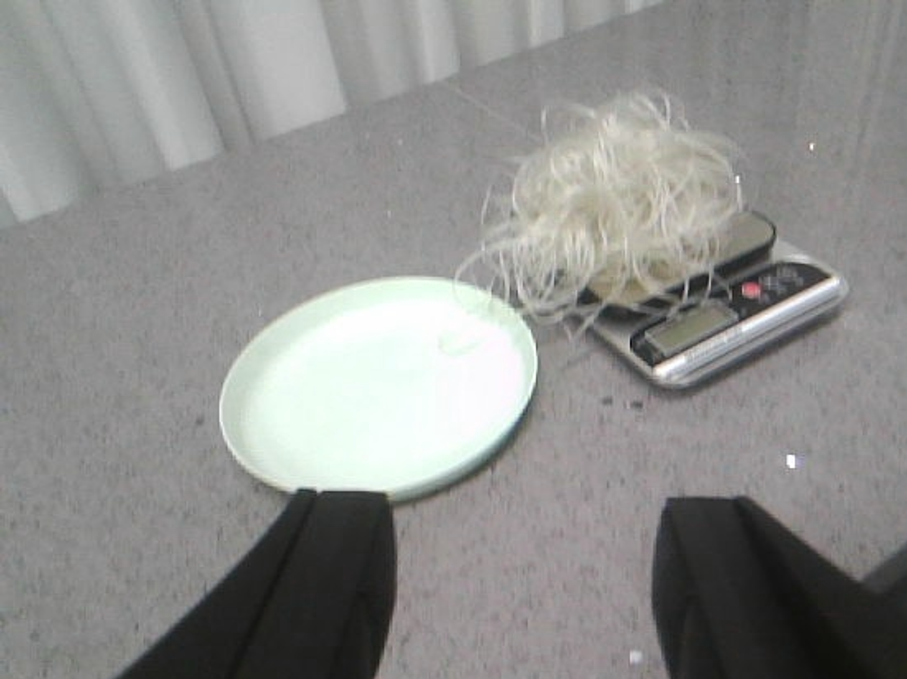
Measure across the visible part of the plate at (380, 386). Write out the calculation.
Real span: about 18.1 cm
Opposite edges: (221, 388), (535, 388)
Apparent span = 535 - 221 = 314 px
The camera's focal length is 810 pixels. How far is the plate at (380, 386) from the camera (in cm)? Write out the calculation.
Depth = focal length * real span / apparent span = 810 * 18.1 / 314 = 46.7 cm
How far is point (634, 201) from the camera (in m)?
0.463
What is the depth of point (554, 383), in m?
0.477
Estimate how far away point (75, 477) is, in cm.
45.7
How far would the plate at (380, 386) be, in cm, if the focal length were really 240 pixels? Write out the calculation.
Depth = focal length * real span / apparent span = 240 * 18.1 / 314 = 13.8 cm
